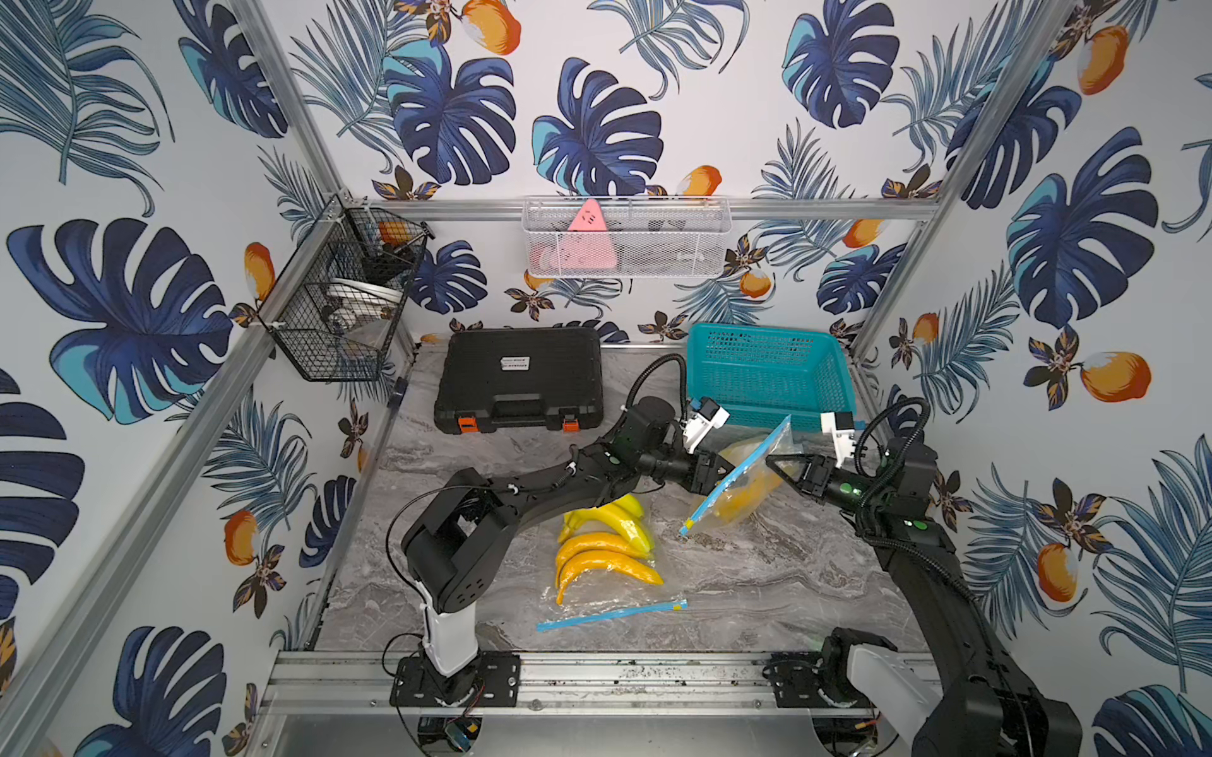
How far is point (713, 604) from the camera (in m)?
0.840
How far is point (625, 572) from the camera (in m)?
0.851
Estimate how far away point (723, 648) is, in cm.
79.9
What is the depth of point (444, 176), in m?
0.917
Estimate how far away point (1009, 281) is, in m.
0.794
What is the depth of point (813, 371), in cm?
115.7
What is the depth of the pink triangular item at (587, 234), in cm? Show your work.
Edge pixels: (587, 200), (587, 268)
Actual span ≈ 12.8 cm
Apparent span = 268 - 200 = 68 px
Focal length ≈ 470 px
Distance from the camera = focal length × actual span / apparent span = 470 × 12.8 / 68 = 88.5 cm
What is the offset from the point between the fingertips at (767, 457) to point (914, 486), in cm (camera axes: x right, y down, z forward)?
13.9, 2.0, -15.9
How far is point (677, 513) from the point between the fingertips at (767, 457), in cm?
25.5
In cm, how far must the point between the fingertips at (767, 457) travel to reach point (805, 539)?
25.9
